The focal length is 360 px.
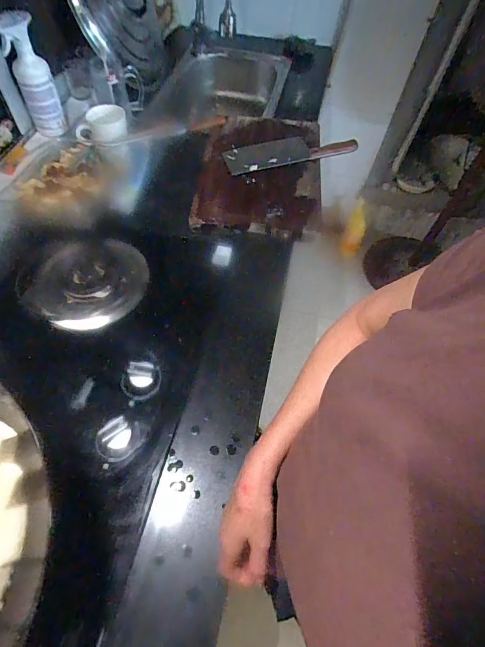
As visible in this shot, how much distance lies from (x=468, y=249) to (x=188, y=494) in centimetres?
43.9

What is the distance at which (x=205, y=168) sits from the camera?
31.75 inches

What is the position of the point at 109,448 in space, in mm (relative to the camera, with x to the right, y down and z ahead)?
(-190, 178, 504)

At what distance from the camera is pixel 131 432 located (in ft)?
1.701

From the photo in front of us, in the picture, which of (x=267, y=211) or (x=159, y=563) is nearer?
(x=159, y=563)

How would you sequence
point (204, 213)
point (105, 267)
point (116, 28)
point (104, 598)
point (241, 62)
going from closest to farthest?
point (104, 598), point (105, 267), point (204, 213), point (116, 28), point (241, 62)

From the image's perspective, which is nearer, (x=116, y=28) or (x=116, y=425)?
(x=116, y=425)

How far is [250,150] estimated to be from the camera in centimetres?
83.7

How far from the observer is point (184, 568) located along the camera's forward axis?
1.491ft

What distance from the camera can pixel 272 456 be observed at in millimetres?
389

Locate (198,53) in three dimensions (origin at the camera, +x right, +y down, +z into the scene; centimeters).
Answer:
(-13.0, -79.3, 104.5)

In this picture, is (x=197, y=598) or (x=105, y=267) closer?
(x=197, y=598)

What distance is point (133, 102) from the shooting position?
89.3 cm

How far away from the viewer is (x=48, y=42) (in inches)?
30.33

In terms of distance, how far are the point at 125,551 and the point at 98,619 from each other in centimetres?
7.1

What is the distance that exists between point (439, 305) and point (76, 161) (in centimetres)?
78.4

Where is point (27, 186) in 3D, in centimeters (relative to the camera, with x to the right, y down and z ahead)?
(-41.0, -26.2, 66.7)

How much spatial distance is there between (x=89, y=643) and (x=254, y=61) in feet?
4.498

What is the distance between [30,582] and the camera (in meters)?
0.355

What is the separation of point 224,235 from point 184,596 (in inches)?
23.62

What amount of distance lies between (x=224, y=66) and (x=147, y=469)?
116.7 centimetres

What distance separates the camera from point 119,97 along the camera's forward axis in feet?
2.833

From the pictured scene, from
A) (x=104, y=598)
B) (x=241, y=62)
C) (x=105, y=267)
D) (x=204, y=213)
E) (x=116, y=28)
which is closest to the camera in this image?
(x=104, y=598)
